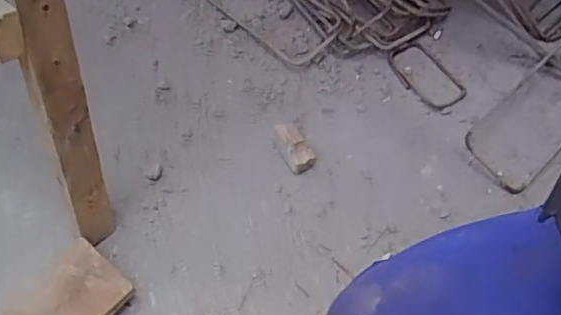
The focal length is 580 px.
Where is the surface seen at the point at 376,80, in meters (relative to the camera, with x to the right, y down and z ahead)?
(0.163, -0.131, 0.987)

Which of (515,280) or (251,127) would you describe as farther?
(251,127)

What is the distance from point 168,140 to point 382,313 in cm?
53.0

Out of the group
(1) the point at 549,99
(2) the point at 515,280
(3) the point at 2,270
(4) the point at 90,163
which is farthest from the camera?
(1) the point at 549,99

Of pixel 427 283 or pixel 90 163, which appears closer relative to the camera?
pixel 427 283

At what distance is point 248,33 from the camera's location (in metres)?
1.045

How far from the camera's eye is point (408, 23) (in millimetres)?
1013

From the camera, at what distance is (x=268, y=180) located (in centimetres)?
88.9

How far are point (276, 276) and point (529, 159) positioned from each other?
42.2cm

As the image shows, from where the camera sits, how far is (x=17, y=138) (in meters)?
0.958

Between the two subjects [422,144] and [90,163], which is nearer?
[90,163]

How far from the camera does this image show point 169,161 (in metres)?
0.922

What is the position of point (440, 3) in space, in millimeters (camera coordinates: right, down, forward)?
(287, -276, 1034)

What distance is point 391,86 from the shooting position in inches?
38.37

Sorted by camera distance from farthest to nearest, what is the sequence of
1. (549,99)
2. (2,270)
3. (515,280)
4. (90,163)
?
(549,99), (2,270), (90,163), (515,280)

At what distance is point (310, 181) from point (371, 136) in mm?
126

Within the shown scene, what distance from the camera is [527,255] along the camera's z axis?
0.478m

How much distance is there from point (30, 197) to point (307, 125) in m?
0.432

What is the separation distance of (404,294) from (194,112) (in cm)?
55.8

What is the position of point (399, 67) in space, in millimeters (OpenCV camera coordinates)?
(203, -154, 989)

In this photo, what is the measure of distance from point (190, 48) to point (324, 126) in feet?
0.943

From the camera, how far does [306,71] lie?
99.9cm

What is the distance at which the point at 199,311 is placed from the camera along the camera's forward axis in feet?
2.590
